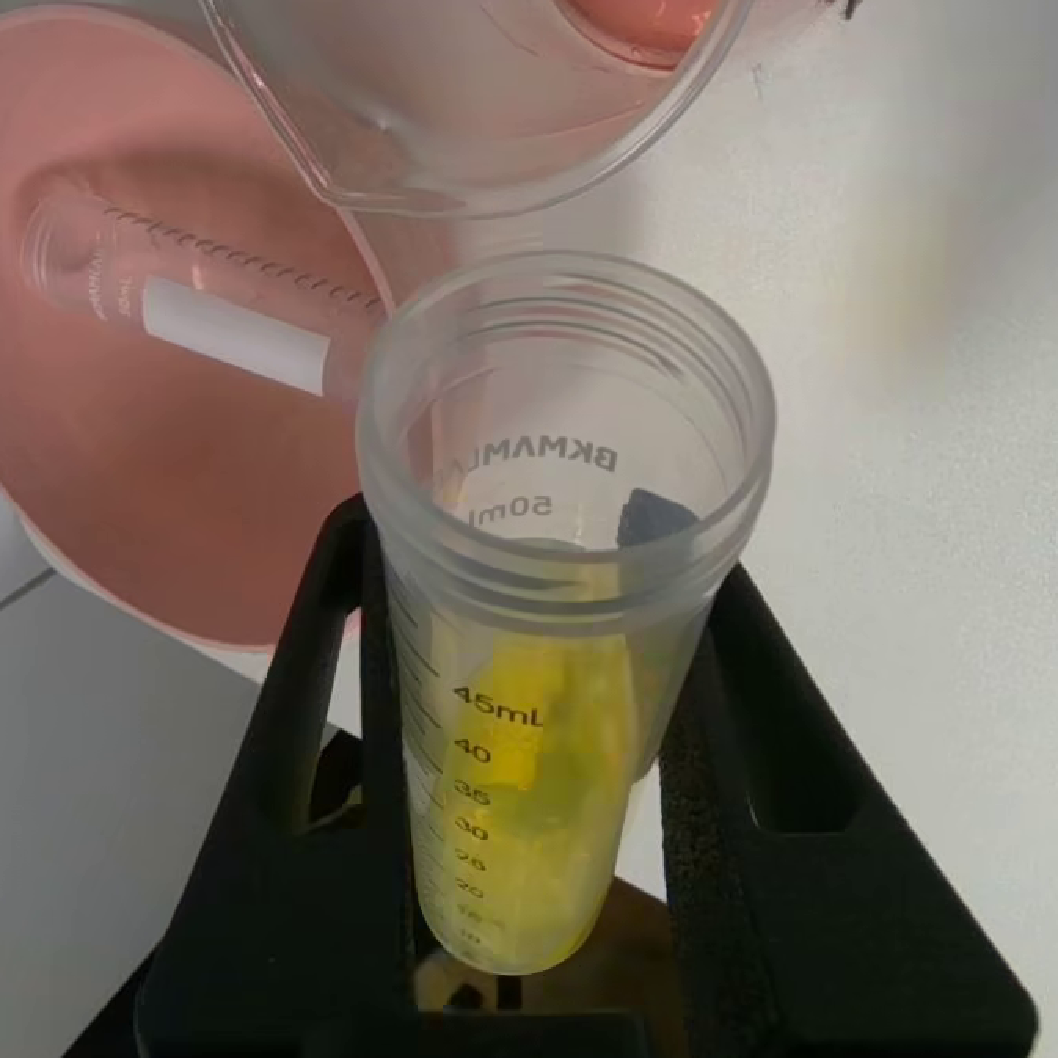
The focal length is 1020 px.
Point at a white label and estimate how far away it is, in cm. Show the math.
Position in the image: (195, 319)
Edges: (143, 301), (323, 366)
Size in the image = √((323 − 143)² + (366 − 301)²) = 191 px
Physical size ≈ 4.8 cm
Distance = focal length × physical size ÷ size in the image = 1020 × 4.8 ÷ 191 = 25.6 cm
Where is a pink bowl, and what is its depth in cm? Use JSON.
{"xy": [167, 465], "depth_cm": 29.6}
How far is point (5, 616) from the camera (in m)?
0.43
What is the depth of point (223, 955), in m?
0.07
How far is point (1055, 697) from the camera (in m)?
0.25
